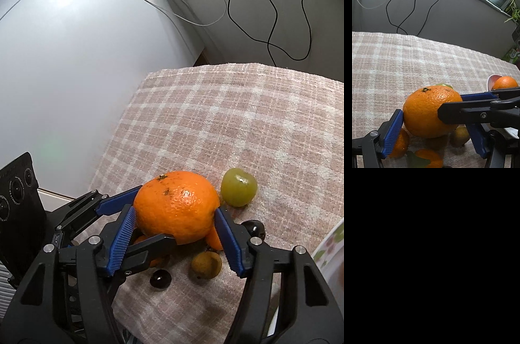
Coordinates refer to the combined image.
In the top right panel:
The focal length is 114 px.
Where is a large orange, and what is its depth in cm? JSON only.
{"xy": [430, 111], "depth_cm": 10.1}
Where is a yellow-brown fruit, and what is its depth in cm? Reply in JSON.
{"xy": [459, 135], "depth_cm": 14.3}
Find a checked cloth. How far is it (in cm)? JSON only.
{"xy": [371, 69], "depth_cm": 17.8}
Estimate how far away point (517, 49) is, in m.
0.783
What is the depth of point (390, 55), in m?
0.215
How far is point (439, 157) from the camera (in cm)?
11.0
